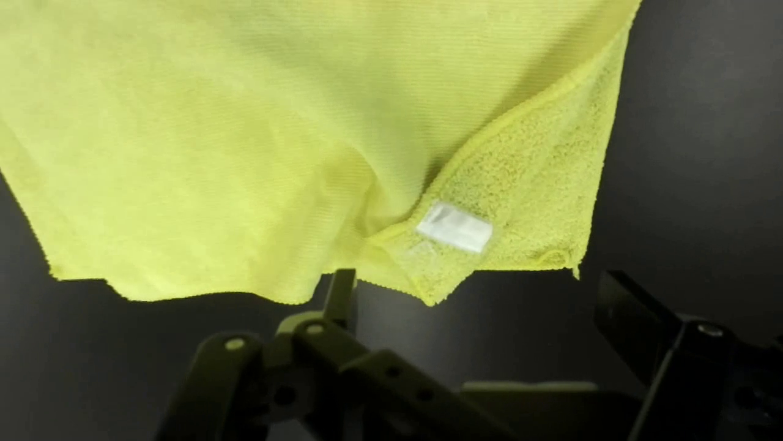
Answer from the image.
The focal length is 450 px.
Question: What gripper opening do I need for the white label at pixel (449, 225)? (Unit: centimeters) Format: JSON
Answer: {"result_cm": 1.8}

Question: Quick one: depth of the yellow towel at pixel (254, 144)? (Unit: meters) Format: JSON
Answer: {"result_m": 0.217}

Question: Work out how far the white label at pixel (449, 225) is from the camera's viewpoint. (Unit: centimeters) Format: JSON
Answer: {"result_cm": 21.4}

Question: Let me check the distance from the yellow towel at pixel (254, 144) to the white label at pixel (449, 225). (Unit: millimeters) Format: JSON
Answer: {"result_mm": 102}

